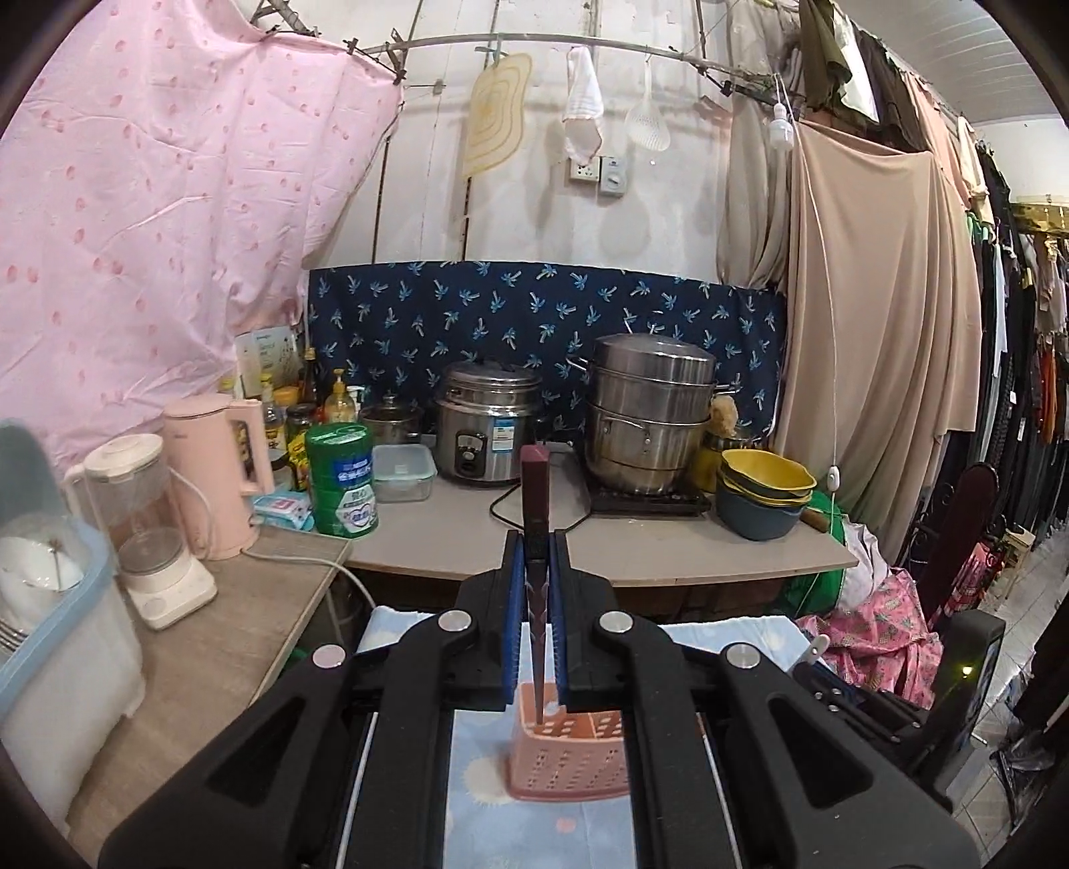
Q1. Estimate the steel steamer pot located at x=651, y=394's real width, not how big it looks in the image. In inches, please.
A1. Approximately 10.9 inches

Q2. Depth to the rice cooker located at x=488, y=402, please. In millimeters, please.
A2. Approximately 880 millimeters

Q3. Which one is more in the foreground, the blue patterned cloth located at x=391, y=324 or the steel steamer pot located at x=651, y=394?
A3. The steel steamer pot

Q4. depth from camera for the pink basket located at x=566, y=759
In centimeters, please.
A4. Approximately 25.9 centimeters

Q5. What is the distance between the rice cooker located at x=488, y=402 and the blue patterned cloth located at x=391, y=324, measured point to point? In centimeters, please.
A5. Approximately 45.2 centimeters

